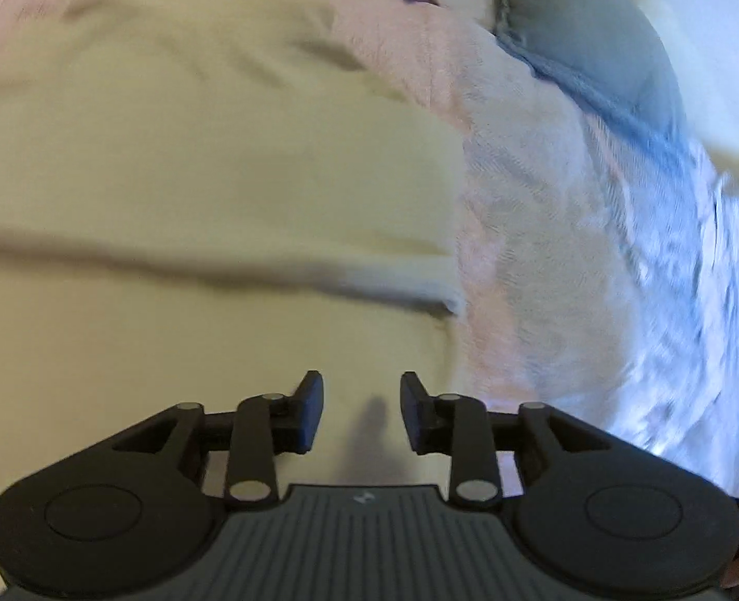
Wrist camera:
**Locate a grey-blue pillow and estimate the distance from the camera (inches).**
(594,43), 14 in

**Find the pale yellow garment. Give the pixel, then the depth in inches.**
(174,173), 6 in

